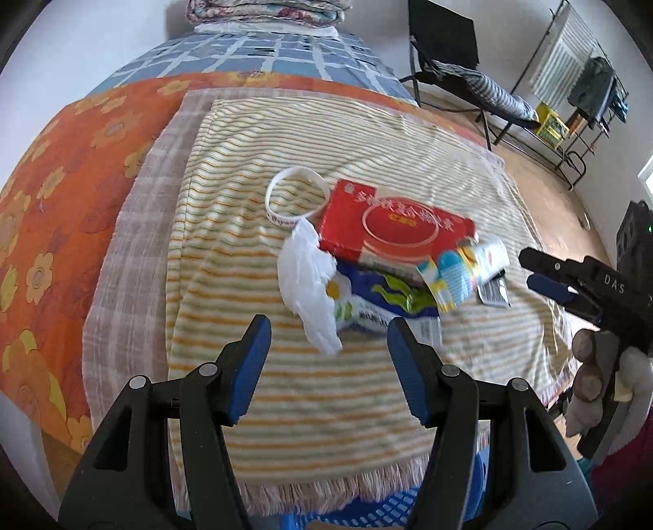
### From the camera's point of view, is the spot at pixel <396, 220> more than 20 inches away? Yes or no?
No.

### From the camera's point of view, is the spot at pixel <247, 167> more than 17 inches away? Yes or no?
No.

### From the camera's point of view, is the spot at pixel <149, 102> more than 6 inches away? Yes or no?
Yes.

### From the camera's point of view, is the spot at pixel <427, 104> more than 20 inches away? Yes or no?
Yes.

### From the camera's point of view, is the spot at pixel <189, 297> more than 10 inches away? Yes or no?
No.

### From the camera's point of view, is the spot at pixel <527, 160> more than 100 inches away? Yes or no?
No.

